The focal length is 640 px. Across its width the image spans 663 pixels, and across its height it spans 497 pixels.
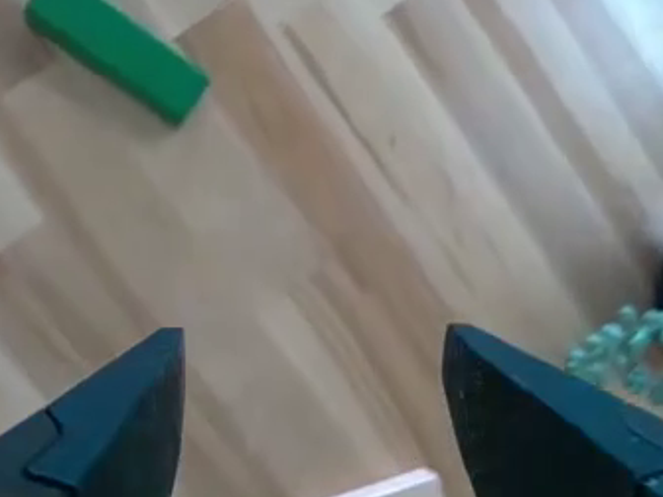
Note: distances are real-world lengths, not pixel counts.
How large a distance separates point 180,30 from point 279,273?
0.377 ft

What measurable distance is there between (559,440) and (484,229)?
10.24 inches

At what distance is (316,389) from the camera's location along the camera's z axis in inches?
11.50

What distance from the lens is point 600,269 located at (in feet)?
1.17

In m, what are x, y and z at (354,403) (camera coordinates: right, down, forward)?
(0.010, 0.071, 0.299)

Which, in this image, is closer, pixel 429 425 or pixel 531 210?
pixel 429 425

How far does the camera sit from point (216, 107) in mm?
279

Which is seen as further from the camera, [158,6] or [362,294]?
[362,294]

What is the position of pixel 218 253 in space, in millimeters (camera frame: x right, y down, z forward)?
(-50, 2, 277)

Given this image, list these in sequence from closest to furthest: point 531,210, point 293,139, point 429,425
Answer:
point 293,139 → point 429,425 → point 531,210

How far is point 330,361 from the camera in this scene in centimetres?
29.5

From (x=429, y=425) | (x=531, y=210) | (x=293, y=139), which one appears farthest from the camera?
(x=531, y=210)

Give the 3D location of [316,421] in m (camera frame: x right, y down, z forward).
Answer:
(-0.007, 0.078, 0.291)

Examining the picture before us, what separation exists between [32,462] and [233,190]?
0.743 ft

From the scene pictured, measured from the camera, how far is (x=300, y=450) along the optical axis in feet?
0.94

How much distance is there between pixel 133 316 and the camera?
0.26 metres

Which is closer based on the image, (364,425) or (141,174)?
(141,174)

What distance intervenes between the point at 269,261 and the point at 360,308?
1.93 inches

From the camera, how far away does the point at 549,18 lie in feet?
1.15

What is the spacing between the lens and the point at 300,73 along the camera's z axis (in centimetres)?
29.5

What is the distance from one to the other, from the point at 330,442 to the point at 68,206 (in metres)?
0.15

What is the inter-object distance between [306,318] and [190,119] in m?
0.10

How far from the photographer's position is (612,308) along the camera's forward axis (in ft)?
1.17
